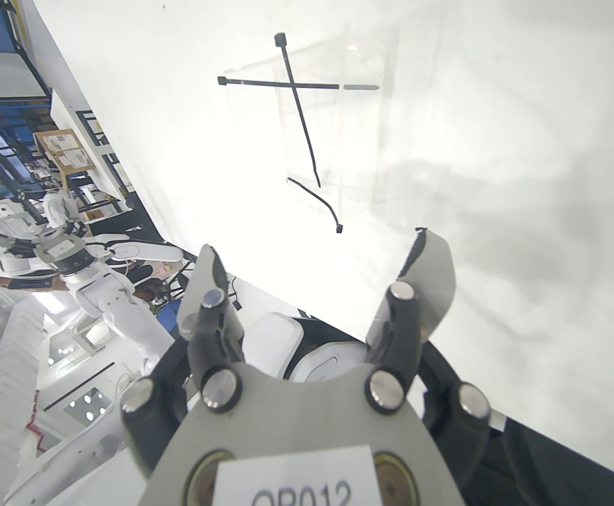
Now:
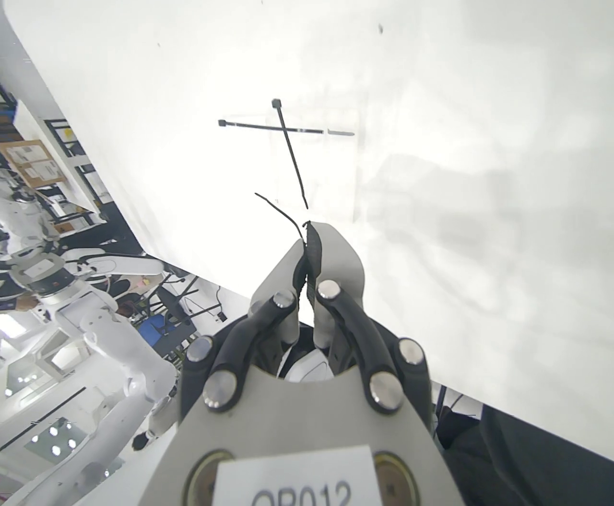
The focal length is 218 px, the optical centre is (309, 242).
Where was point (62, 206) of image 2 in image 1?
[94, 194]
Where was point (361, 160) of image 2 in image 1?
[386, 123]
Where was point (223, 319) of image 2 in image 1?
[238, 308]
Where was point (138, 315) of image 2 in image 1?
[160, 299]
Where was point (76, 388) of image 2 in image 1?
[106, 363]
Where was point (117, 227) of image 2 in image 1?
[141, 215]
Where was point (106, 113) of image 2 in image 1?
[120, 93]
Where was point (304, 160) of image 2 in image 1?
[317, 128]
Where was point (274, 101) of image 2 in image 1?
[278, 36]
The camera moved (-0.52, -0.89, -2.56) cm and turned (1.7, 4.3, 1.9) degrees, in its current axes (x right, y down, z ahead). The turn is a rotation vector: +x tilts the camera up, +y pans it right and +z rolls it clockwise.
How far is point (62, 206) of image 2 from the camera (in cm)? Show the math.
Same point in image 1: (94, 194)
Lens distortion: too large to triangulate
Depth ~ 216.4 cm
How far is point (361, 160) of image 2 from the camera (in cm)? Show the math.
Same point in image 1: (386, 123)
Lens distortion: small
Without the rotation = (386, 123) rotated by (-1.7, -4.3, -1.9) degrees = (363, 132)
Parallax in y = 132 - 160 = -28 px
Pixels from centre = 132 - 242 = -110 px
Depth = (focal length * move down - pixels from centre * move ahead) / parallax = (218 * (-0.89) - (-110) * (-2.56)) / (-28) = (-194.02 - 281.6) / (-28) = -475.62 / (-28) = 17.0 cm
